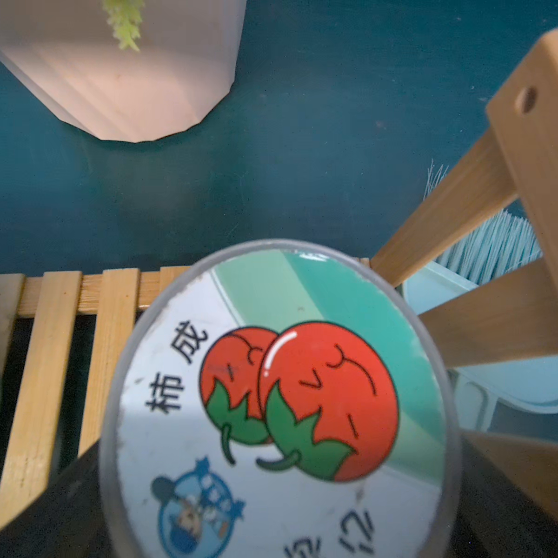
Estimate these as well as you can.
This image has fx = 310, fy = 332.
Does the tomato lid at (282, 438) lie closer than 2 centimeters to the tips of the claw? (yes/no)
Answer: No
